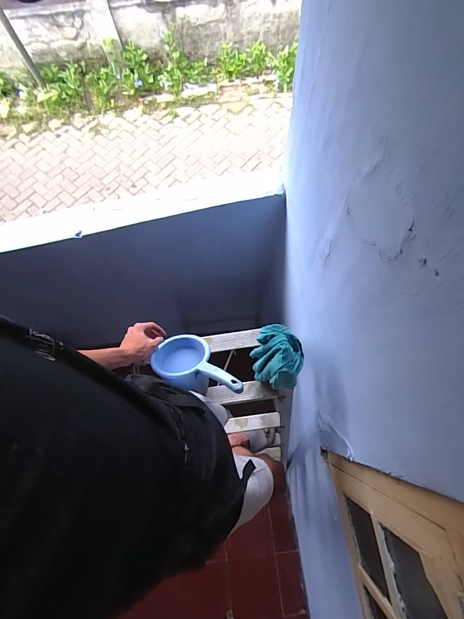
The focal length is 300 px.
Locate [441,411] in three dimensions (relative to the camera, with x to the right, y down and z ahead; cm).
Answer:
(25.0, 12.2, 36.4)

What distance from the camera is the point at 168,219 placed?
1.098 m

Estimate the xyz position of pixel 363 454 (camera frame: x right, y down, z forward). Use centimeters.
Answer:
(27.2, 29.9, 63.0)

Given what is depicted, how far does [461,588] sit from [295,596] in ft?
6.911

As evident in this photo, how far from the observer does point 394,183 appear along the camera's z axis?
393 mm

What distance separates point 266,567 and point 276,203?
234.9cm

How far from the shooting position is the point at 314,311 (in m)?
0.856

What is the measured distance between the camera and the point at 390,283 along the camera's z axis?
43.7 cm

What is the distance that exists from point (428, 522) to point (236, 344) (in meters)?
0.541

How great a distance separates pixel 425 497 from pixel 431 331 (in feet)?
0.928

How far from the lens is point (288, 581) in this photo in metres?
1.965

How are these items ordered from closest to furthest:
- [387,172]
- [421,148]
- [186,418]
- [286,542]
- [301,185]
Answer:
1. [421,148]
2. [387,172]
3. [186,418]
4. [301,185]
5. [286,542]

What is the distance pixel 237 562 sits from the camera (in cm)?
212.2

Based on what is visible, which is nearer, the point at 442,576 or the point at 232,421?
the point at 442,576

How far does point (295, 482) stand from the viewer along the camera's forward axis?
2032 mm

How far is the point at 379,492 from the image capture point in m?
0.623

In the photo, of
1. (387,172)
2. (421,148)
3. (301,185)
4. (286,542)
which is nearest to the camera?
(421,148)

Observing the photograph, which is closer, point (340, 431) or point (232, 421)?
point (340, 431)

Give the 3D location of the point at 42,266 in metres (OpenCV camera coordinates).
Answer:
(-0.732, -0.167, 1.172)

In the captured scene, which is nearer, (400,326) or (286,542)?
(400,326)

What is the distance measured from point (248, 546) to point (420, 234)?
2.524 meters

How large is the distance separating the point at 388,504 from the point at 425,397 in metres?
0.334

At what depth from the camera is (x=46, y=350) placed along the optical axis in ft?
1.003
